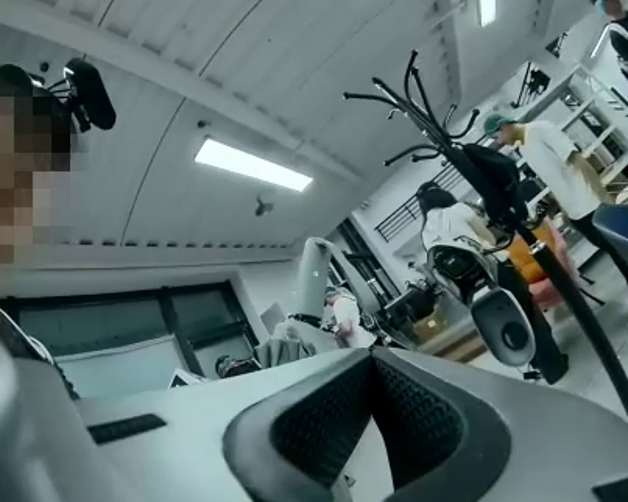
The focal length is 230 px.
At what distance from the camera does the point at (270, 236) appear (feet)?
12.2 ft
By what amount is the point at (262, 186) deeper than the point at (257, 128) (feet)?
3.0 ft
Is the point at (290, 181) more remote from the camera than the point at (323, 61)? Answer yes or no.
Yes
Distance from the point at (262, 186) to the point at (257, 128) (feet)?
3.1 ft
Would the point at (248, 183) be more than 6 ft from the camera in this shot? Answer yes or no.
Yes
